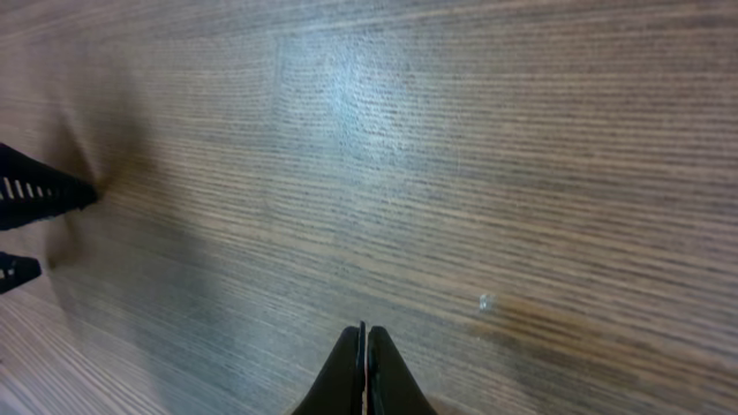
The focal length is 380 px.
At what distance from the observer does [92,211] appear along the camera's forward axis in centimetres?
25.0

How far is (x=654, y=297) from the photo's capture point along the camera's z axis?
107mm

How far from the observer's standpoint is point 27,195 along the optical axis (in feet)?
0.721

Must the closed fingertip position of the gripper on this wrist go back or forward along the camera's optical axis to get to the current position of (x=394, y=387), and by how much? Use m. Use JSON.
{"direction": "back", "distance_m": 0.032}

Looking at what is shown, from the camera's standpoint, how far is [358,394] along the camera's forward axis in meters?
0.067

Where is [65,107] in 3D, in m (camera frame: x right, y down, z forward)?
(-0.209, -0.069, 0.257)

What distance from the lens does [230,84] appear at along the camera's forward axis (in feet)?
0.594

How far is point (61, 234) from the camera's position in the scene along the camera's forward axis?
0.273 meters

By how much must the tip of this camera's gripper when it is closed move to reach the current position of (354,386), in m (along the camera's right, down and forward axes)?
(-0.002, -0.003, -0.030)

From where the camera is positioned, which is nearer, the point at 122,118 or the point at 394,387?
the point at 394,387

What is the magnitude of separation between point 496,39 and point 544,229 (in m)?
0.064

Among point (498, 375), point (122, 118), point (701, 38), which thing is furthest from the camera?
point (122, 118)

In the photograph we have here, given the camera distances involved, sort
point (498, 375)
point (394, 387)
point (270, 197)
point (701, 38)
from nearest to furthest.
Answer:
point (394, 387), point (701, 38), point (498, 375), point (270, 197)

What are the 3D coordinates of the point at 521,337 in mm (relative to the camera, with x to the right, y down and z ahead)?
(53, 44, 126)

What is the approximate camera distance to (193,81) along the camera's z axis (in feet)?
0.634

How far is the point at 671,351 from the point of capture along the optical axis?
0.349ft

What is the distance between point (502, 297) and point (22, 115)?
1.206 feet

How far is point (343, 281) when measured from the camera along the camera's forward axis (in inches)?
6.23

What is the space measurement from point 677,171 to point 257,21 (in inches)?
6.66

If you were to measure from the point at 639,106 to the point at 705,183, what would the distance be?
27 millimetres

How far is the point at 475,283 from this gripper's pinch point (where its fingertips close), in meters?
0.054

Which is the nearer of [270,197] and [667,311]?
[667,311]

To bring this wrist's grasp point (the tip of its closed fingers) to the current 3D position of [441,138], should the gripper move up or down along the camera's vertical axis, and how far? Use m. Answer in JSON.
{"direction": "up", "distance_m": 0.059}

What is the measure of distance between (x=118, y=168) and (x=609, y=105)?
10.15 inches

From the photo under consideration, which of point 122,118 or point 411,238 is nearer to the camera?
point 411,238

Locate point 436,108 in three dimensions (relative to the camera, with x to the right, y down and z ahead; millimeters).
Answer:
(25, -35, 134)

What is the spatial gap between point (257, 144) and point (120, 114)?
11.5cm
